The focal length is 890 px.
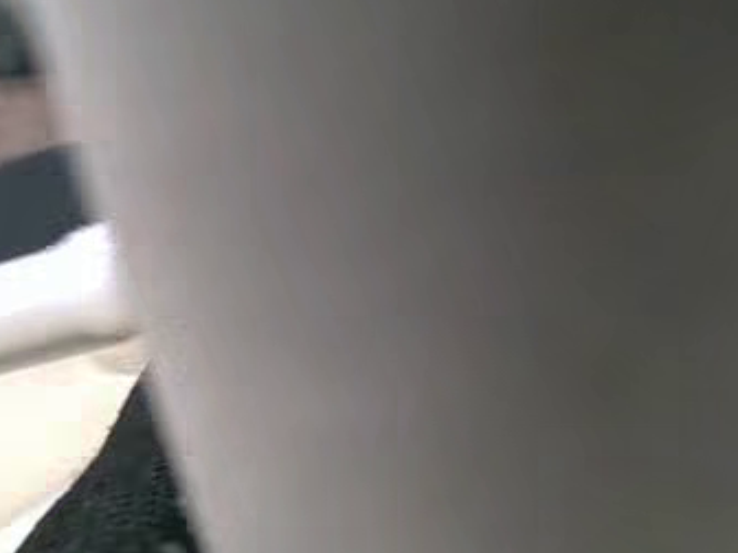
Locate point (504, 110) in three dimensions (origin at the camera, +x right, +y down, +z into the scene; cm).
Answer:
(0.7, -0.8, 4.3)

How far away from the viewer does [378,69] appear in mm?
44

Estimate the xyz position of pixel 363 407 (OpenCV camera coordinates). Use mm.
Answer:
(0, 8, 53)

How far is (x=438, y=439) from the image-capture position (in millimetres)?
52

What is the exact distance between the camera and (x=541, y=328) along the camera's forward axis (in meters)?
0.048

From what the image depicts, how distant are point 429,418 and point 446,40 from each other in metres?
0.021

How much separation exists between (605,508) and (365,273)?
0.020 metres

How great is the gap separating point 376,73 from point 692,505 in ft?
0.105

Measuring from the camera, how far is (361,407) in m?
0.053

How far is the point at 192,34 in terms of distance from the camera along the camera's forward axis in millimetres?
48

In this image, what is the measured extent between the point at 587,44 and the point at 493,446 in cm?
2.3

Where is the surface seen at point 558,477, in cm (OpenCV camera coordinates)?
(1.1, 1.2, 5.2)

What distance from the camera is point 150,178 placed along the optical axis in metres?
0.055

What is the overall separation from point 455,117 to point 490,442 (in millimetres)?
19

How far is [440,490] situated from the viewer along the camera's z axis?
0.054m

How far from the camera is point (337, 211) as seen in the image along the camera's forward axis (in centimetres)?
4.8

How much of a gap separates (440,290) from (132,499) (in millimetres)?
33

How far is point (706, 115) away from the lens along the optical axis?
43 millimetres
